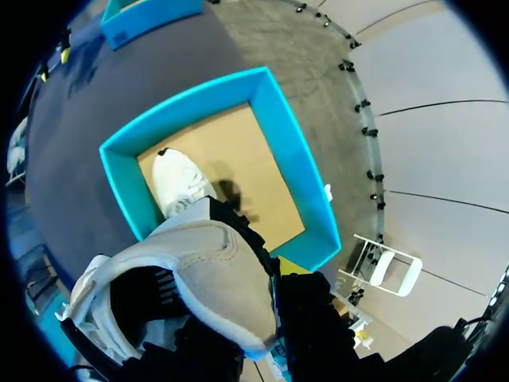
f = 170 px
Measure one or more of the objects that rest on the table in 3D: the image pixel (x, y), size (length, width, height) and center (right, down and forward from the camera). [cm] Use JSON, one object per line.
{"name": "blue box", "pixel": [320, 240], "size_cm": [42.1, 36.7, 13.3], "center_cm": [-8.5, 1.4, 28.9]}

